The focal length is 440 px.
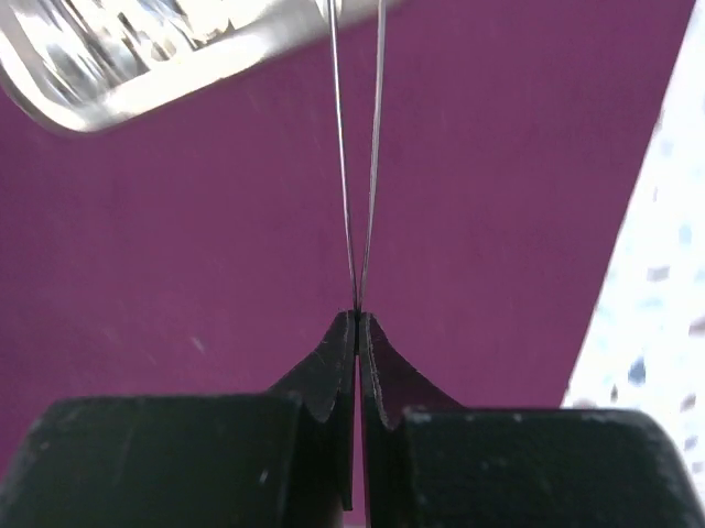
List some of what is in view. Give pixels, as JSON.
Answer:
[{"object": "tweezers", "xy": [355, 298]}]

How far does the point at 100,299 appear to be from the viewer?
1.022ft

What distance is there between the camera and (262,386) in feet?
1.091

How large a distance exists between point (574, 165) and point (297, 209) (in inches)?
6.57

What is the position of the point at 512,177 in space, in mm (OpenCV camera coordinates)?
(89, -55, 255)

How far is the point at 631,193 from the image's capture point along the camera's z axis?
0.834 ft

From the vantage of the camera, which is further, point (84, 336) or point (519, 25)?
point (84, 336)

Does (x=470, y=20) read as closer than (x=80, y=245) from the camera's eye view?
Yes

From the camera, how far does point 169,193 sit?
275 millimetres

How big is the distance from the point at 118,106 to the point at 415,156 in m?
0.177

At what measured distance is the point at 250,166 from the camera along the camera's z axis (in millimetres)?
264

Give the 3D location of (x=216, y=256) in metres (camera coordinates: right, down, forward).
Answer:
(-0.097, -0.009, 0.291)

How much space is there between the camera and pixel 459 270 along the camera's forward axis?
0.281m

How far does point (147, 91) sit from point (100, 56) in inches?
1.17

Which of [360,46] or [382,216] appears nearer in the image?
[360,46]

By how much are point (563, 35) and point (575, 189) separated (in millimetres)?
84

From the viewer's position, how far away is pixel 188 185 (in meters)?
0.272

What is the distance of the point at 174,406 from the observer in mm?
34
